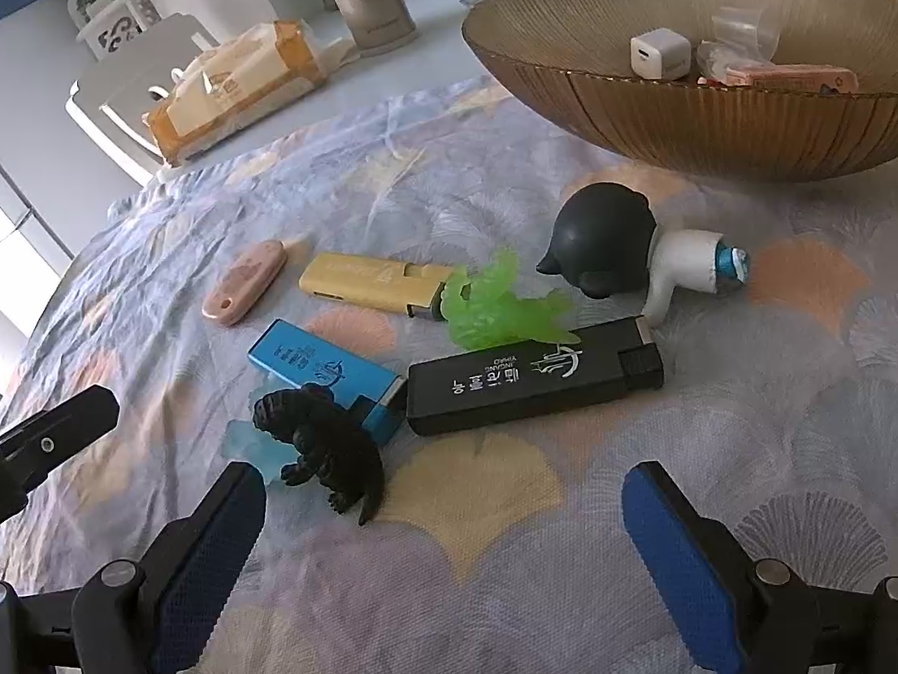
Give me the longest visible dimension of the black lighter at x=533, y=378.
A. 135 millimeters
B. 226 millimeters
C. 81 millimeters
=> C
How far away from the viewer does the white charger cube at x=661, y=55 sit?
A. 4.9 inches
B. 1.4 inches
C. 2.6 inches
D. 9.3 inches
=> D
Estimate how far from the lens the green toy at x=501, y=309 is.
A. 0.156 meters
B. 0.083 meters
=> A
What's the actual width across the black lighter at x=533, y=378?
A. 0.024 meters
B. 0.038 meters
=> A
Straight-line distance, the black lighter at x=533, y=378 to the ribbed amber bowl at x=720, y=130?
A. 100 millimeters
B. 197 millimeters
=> A
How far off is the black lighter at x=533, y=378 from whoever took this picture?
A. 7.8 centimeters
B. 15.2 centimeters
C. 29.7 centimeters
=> B
